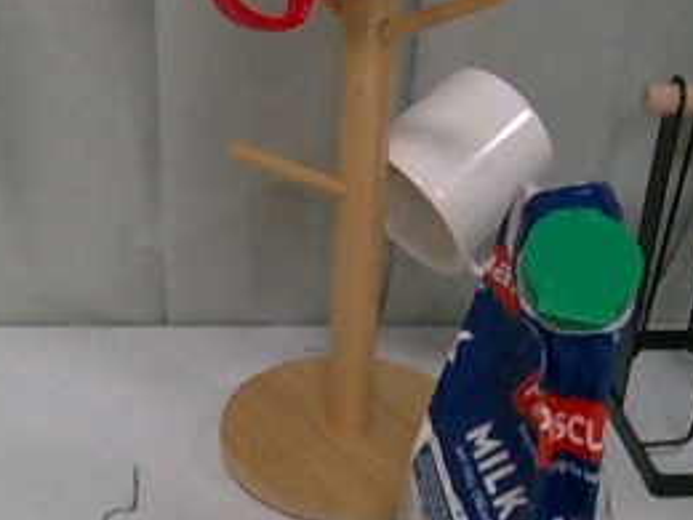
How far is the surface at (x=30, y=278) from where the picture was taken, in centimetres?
The surface at (x=30, y=278) lies at roughly 58.7 centimetres from the camera.
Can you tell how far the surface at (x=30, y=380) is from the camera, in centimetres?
Looking through the camera, the surface at (x=30, y=380) is about 56.6 centimetres away.
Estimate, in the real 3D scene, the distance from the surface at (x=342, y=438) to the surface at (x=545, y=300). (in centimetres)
The real-world distance between the surface at (x=342, y=438) and the surface at (x=545, y=300) is approximately 26.2 centimetres.
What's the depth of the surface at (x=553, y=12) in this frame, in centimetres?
The camera is separated from the surface at (x=553, y=12) by 51.4 centimetres.
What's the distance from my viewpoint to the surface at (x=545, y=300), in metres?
In this image, the depth of the surface at (x=545, y=300) is roughly 0.268 metres.
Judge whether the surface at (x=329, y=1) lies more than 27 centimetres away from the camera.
yes
